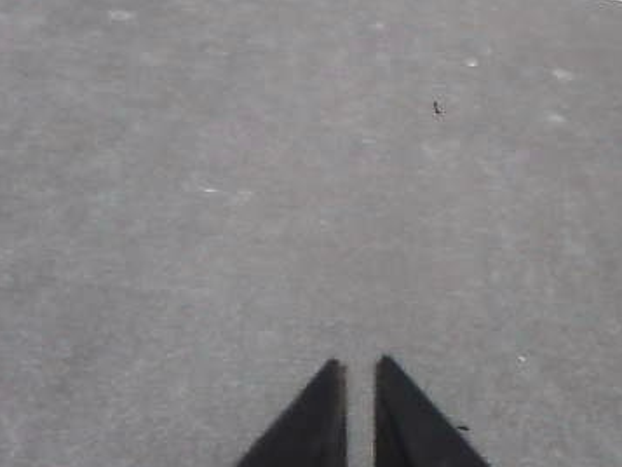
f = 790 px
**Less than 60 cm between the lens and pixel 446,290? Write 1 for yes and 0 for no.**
1

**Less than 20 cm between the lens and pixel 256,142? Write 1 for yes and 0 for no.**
0

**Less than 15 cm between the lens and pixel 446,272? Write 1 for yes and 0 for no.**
0

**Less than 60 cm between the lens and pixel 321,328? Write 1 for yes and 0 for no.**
1

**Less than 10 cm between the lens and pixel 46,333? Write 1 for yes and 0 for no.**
0

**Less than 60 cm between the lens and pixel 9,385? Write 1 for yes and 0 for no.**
1

